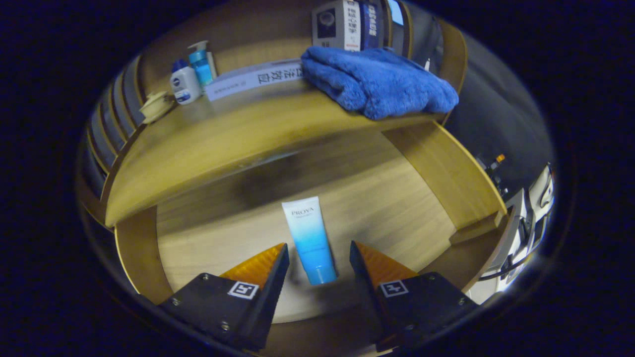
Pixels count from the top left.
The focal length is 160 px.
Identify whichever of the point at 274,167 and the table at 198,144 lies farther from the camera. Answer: point at 274,167
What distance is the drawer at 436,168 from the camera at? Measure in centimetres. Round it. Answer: 20
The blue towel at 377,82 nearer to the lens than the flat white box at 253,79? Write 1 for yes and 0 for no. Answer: 1
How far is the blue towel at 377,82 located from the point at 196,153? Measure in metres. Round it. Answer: 0.16
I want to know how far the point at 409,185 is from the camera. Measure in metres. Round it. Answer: 0.23
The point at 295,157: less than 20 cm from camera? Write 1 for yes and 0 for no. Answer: 0
